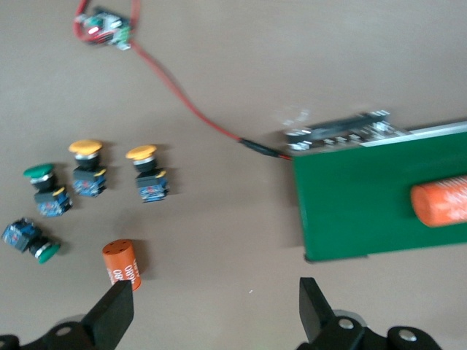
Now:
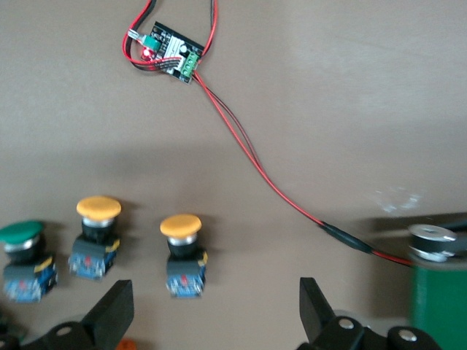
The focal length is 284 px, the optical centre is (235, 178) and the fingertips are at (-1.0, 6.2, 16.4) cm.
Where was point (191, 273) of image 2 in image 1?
[155, 185]
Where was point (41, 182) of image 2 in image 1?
[45, 136]
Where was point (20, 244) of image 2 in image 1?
[40, 178]
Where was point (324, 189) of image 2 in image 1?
[237, 114]
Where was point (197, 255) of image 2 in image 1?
[156, 171]
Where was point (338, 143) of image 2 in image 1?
[241, 78]
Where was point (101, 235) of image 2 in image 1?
[89, 164]
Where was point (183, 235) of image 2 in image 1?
[142, 157]
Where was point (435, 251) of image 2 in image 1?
[299, 142]
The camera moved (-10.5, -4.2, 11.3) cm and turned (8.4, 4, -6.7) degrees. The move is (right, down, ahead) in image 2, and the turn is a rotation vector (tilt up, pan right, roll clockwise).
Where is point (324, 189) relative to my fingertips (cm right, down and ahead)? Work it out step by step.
Same point in image 1: (237, 114)
Lens distortion: small
Without the rotation = (237, 114) rotated by (-8.4, -4, 6.7) degrees = (222, 156)
Parallax in x = 222 − 324 = -102 px
Pixels from centre = 222 − 235 = -13 px
Depth = (focal length × move right − pixels from centre × move ahead) / parallax = (284 × (-10.5) − (-13) × 11.3) / (-102) = (-2982 − (-146.9)) / (-102) = -2835.1 / (-102) = 27.8 cm
Right of the camera = (x − centre x) × depth / focal length = (324 − 235) × 27.8 / 284 = 8.7 cm
Down from the camera = (y − centre y) × depth / focal length = (189 − 178) × 27.8 / 284 = 1.1 cm
Offset = (right, down, depth) − fingertips = (8.7, 1.1, 27.8) − (-1.0, 6.2, 16.4) = (9.7, -5.1, 11.4) cm
Between the fingers? no
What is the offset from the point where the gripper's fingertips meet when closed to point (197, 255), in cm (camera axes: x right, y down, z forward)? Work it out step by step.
Same point in image 1: (156, 171)
Lens distortion: small
Without the rotation = (156, 171) rotated by (-8.4, -4, 6.7) degrees = (133, 202)
Parallax in x = 133 − 197 = -64 px
Pixels from centre = 133 − 235 = -102 px
Depth = (focal length × move right − pixels from centre × move ahead) / parallax = (284 × (-10.5) − (-102) × 11.3) / (-64) = (-2982 − (-1152.6)) / (-64) = -1829.4 / (-64) = 28.6 cm
Right of the camera ≈ -3.9 cm
Down from the camera ≈ 7.9 cm
Offset = (right, down, depth) − fingertips = (-3.9, 7.9, 28.6) − (-1.0, 6.2, 16.4) = (-2.9, 1.7, 12.2) cm
Between the fingers? no
